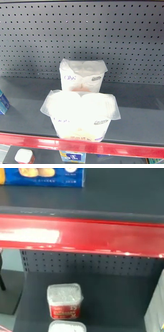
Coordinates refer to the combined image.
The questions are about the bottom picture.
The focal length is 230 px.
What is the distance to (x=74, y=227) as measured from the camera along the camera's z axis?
27.7 centimetres

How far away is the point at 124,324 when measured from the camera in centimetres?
63.2

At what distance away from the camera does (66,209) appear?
0.920 feet

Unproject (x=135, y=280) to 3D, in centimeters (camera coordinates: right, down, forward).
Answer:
(16.7, 9.7, 73.5)

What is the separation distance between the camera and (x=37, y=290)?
694mm

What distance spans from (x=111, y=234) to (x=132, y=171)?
0.134 metres

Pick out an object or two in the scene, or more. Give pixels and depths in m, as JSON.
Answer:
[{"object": "tins", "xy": [64, 302], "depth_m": 0.592}]

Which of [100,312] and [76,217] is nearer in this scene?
[76,217]

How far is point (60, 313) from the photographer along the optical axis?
61.1 centimetres

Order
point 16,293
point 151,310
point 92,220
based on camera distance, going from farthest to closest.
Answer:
1. point 16,293
2. point 151,310
3. point 92,220

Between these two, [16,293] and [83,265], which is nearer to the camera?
[83,265]

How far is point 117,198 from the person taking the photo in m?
0.304

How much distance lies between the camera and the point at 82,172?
0.995 ft

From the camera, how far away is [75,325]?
0.488 m

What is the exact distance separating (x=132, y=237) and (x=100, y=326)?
0.408 metres

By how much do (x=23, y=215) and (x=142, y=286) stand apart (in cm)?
53.3

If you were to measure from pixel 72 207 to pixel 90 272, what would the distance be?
490 mm

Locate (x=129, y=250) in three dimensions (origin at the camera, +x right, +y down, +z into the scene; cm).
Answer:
(5.5, 0.1, 28.0)
